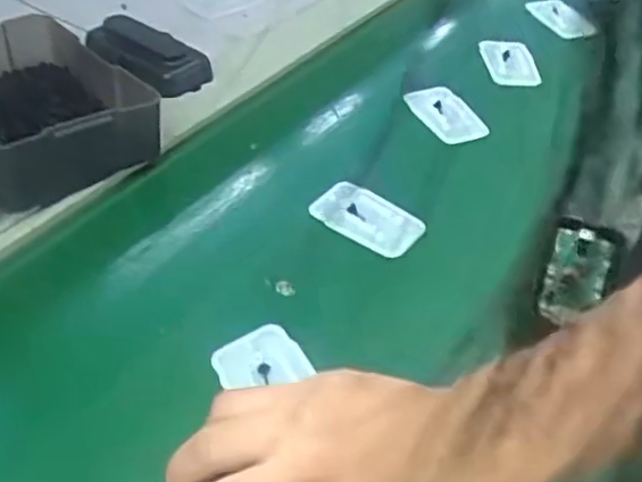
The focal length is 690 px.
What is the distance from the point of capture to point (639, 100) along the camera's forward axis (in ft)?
2.522

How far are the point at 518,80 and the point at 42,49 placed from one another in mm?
378

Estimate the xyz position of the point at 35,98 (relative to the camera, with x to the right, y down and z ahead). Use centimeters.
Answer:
(-19.8, -9.9, 48.2)

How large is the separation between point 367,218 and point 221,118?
0.136 m

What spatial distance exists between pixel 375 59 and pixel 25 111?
11.44 inches

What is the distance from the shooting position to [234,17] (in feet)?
1.991

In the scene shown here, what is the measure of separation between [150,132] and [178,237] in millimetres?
77

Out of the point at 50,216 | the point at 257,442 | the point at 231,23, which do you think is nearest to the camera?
the point at 257,442

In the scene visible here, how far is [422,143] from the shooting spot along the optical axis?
1.666 feet

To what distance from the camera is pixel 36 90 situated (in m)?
0.492

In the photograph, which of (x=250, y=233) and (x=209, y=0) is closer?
(x=250, y=233)

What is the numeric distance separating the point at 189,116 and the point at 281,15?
182 millimetres

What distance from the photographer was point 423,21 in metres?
0.647

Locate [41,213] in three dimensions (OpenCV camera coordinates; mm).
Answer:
(-169, -17, 419)

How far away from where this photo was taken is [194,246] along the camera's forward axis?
42.3 cm

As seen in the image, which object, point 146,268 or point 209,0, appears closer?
point 146,268

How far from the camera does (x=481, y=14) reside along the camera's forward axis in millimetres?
699

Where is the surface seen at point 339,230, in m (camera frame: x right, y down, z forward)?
(0.011, -0.007, 0.437)

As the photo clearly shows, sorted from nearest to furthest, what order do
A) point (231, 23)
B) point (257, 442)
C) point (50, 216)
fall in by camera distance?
point (257, 442) < point (50, 216) < point (231, 23)

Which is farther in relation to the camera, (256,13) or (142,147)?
(256,13)

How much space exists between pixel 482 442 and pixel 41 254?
0.905ft

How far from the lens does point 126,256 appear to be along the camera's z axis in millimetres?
422

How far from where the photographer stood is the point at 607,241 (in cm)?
39.8
